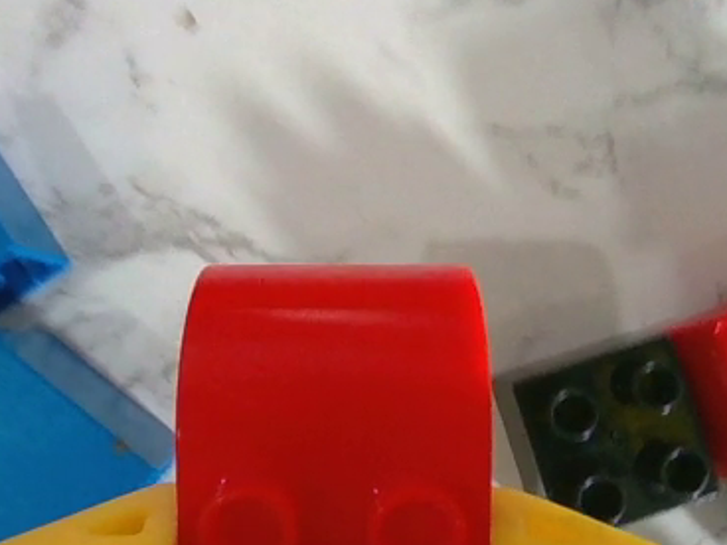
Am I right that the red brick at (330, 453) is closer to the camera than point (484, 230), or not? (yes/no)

yes

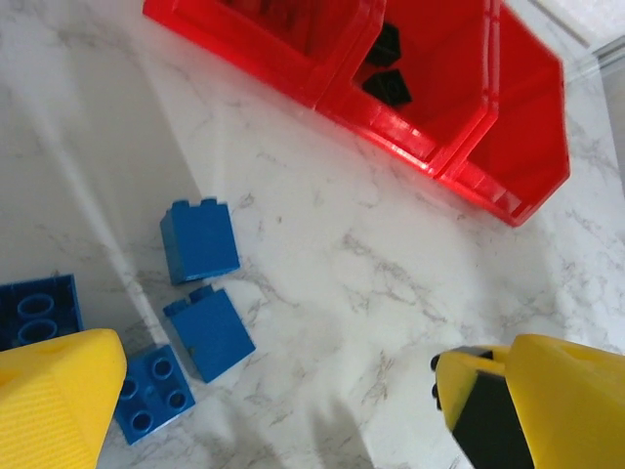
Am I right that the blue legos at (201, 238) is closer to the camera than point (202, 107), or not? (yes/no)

yes

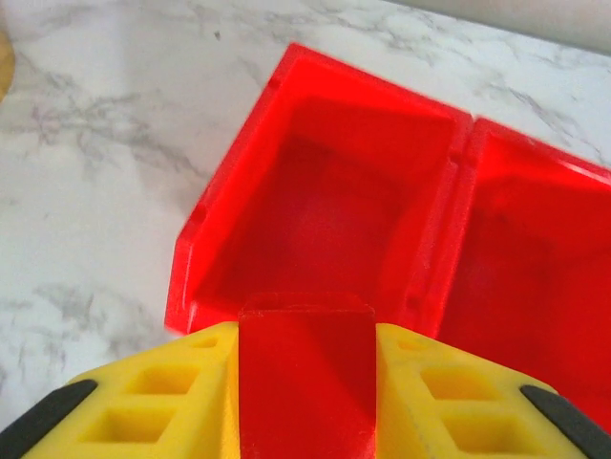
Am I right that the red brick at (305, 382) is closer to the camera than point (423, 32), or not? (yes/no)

yes

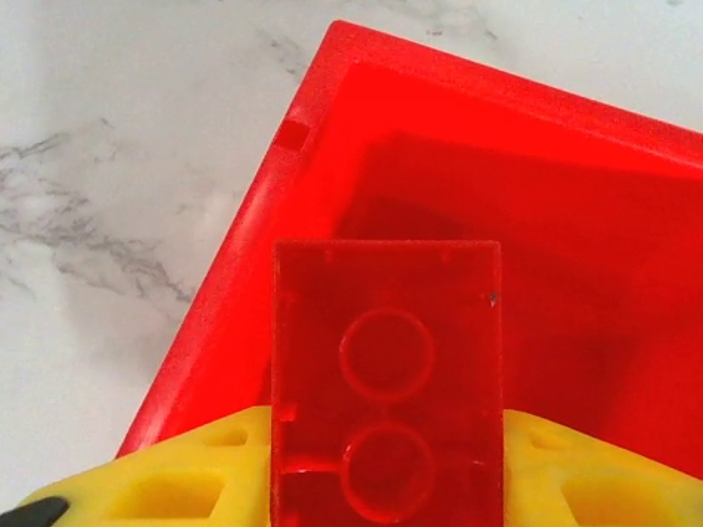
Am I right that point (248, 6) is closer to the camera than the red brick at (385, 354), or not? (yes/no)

no

